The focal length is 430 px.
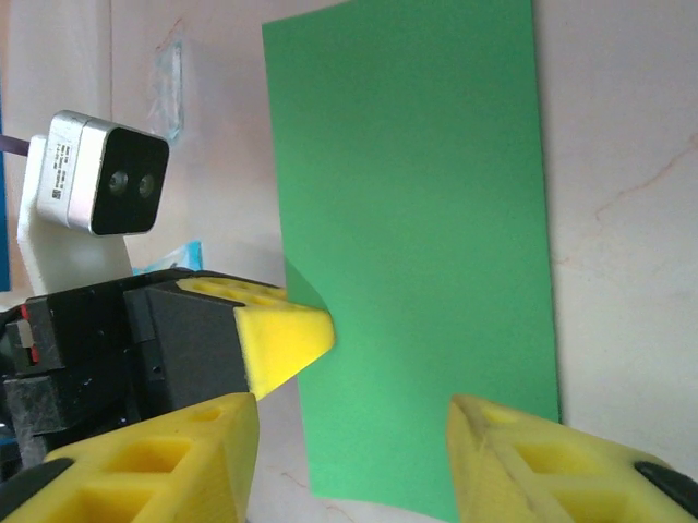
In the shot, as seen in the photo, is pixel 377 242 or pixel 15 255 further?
pixel 15 255

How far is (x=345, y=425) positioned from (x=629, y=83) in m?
0.156

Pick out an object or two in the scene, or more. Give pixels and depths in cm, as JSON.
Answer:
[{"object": "white bracket", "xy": [55, 256], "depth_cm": 16.7}]

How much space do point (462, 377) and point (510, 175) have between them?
7.3 cm

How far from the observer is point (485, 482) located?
7.0 centimetres

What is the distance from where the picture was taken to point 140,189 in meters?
0.179

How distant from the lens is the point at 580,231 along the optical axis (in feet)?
0.417

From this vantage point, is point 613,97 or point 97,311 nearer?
point 613,97

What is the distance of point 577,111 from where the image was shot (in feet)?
0.415

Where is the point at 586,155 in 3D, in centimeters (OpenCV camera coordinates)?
(7.0, -3.1, 12.5)

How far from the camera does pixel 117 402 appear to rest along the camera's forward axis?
0.162 metres

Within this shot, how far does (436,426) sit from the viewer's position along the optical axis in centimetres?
16.2

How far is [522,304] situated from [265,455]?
22.3 centimetres

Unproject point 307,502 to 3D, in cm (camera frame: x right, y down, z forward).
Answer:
(-2.4, 14.3, 25.2)

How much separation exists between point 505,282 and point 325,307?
0.238 feet

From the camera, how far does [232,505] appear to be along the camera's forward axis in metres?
0.078

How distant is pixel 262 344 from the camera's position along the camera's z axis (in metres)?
0.153
